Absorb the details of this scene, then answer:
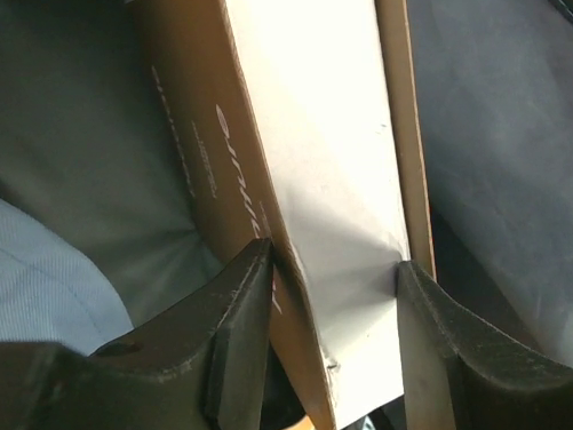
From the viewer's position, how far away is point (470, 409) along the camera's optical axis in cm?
5.8

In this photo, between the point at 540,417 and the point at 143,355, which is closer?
the point at 540,417

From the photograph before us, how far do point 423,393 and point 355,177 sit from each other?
0.172 feet

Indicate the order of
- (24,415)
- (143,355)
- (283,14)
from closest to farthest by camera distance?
(24,415) < (143,355) < (283,14)

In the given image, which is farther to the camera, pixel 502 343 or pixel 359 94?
pixel 359 94

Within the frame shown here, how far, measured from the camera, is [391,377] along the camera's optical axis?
0.495 feet

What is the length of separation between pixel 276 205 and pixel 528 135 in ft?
0.26

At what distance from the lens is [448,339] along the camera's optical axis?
8.1cm

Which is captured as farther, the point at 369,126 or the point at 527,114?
the point at 527,114

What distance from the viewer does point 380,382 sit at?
0.15 m

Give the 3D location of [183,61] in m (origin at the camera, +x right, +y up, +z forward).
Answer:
(-0.030, 0.045, 0.148)

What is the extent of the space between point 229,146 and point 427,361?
0.258 ft

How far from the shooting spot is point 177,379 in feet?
0.18

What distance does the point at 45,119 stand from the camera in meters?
0.21

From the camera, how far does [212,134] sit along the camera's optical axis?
151 mm

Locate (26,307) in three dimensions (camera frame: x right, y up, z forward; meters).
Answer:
(-0.099, -0.035, 0.202)

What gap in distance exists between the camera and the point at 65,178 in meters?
0.22

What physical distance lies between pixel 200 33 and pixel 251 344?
0.07 m

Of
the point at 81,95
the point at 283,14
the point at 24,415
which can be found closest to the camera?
the point at 24,415

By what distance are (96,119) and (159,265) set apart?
7.4cm

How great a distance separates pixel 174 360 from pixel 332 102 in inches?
2.65

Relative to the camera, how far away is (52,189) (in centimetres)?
21.4

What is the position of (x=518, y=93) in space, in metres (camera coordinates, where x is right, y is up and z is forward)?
(0.069, 0.036, 0.139)
